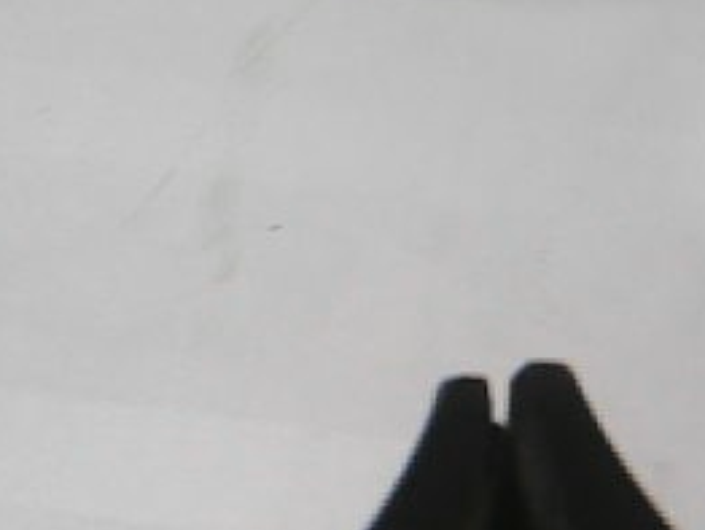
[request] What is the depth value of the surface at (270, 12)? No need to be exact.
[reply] 40cm
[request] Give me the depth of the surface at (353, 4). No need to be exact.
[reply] 40cm
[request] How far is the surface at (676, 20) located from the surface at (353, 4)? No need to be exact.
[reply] 10cm
